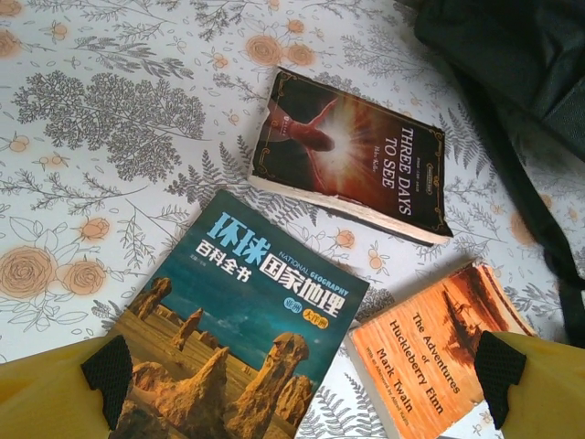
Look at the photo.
Would pixel 507,377 be farther from the viewpoint than pixel 203,348? Return a boolean.
False

depth of pixel 252,297
[cm]
29.8 centimetres

What's the camera's distance to pixel 481,95? [cm]
45.1 centimetres

Looking at this photo, what's the depth of pixel 375,48? [cm]
43.5 centimetres

Pixel 104,139 vs pixel 556,122: is the first one farther from the camera? Return a boolean.
False

What distance is there between pixel 556,122 and pixel 252,297? [cm]
35.4 centimetres

